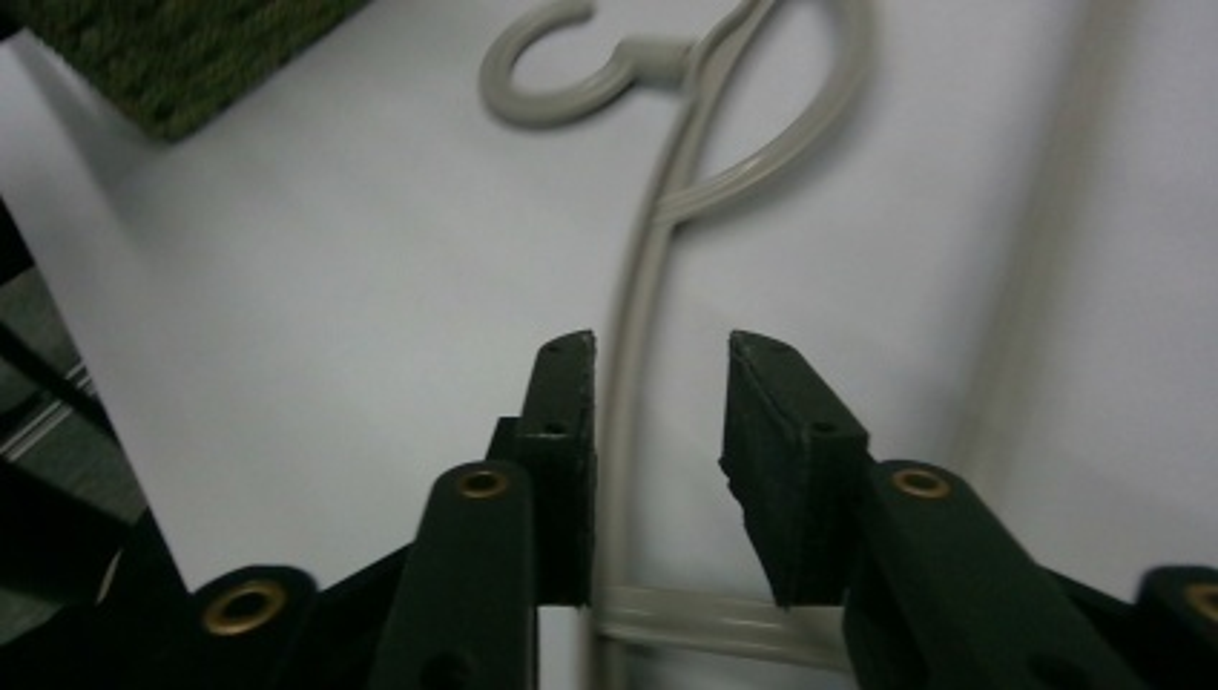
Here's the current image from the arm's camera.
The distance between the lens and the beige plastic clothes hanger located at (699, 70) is 19.9 cm.
